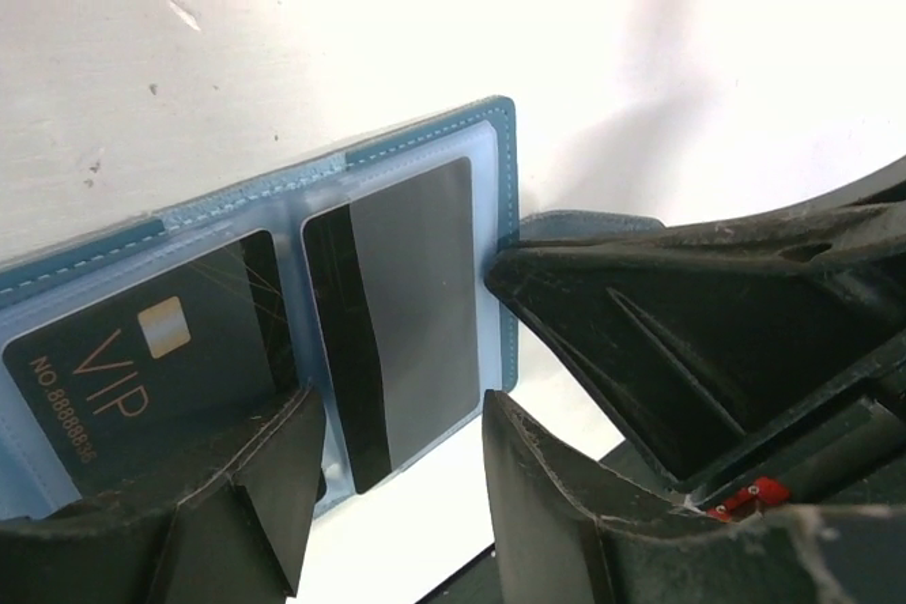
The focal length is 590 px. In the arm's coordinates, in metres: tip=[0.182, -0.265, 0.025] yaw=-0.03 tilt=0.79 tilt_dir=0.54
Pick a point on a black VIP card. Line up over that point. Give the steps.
Black VIP card: pixel (144, 359)
Spot straight below the gripper: (356, 369)
Offset right in the image: about -0.053 m
Offset up in the image: about 0.025 m
Image right, in the arm's axes = (cos(yaw), sin(yaw)) = (cos(-0.03), sin(-0.03)) = (1.000, -0.030)
Image up, in the arm's axes = (-sin(yaw), cos(yaw)) = (0.030, 1.000)
Move = offset right * image right + offset up * image up = -0.053 * (1.000, -0.030) + 0.025 * (0.030, 1.000) = (-0.052, 0.027) m
Goal = tip + move = (0.182, -0.265) + (-0.052, 0.027) = (0.130, -0.238) m
Distance to move = sqrt((-0.052)^2 + 0.027^2) = 0.059 m
Lined up before moving (within 0.02 m)? 0.059 >= 0.02, so no
